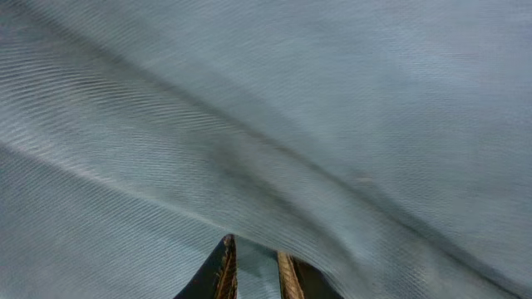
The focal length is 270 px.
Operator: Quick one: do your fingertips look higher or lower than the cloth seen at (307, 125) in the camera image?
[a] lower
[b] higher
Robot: a
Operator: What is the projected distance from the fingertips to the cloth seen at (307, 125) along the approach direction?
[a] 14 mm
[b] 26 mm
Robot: a
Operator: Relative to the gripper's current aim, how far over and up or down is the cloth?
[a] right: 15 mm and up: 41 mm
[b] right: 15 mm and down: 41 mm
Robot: a
